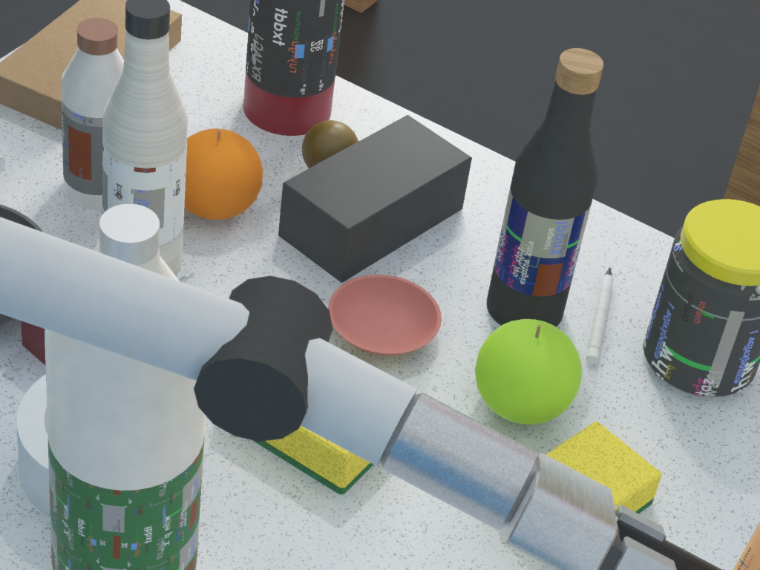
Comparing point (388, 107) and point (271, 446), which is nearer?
point (271, 446)

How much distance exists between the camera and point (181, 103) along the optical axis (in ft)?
3.946

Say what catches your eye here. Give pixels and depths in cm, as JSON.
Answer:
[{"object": "jar", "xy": [709, 302], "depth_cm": 119.6}, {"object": "bowl", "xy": [384, 315], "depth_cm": 128.2}]

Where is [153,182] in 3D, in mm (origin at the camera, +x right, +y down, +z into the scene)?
(-161, -73, 1214)

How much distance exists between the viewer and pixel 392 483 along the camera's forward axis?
3.824ft

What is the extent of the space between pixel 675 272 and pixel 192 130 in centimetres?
44.2

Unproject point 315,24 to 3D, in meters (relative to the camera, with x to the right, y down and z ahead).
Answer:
(-0.052, -0.208, 1.365)

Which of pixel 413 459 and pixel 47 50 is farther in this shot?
pixel 47 50

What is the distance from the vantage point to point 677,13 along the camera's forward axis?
322.6cm

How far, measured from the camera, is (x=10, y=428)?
116.4 cm

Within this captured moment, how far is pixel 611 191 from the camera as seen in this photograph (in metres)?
2.804

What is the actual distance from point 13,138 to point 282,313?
0.674 meters

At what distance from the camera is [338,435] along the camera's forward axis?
779 millimetres

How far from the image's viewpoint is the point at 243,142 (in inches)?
52.03

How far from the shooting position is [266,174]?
1.395m

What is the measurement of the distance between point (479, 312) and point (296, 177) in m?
0.174

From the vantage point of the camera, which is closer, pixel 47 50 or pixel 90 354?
pixel 90 354

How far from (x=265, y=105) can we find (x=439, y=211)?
0.590 ft
